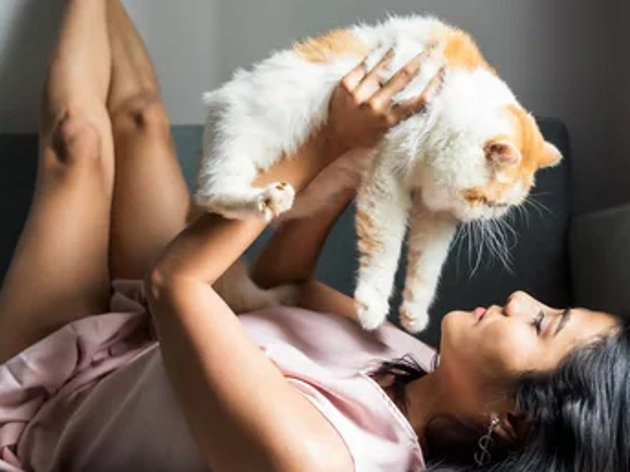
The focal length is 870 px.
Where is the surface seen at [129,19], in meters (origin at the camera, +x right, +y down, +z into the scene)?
(-0.37, -0.43, 1.72)

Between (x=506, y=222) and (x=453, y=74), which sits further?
(x=506, y=222)

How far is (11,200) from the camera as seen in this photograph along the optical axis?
1.64m

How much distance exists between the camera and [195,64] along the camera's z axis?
6.11 ft

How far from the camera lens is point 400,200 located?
1.04 metres

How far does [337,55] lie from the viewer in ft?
3.55

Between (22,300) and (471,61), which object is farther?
(22,300)

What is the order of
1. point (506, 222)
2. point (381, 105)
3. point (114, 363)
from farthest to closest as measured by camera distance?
1. point (506, 222)
2. point (114, 363)
3. point (381, 105)

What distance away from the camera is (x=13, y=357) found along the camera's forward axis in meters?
1.29

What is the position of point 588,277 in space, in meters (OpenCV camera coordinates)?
(0.46, 0.07, 1.46)

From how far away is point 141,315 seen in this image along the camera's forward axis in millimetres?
1310

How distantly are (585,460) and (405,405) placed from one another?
28 centimetres

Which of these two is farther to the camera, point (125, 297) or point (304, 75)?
point (125, 297)

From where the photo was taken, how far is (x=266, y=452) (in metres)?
0.88

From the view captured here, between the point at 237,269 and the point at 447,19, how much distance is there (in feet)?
2.66

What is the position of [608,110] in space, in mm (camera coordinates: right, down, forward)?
(604, -258, 1797)

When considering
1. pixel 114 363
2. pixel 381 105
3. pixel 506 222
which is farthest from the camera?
pixel 506 222

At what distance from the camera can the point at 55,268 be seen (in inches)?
53.0

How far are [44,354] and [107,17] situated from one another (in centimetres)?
71

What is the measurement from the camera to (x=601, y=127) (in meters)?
1.80

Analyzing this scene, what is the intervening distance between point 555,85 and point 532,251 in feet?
1.27

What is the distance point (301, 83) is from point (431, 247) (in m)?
0.26

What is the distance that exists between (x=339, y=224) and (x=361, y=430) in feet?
2.27
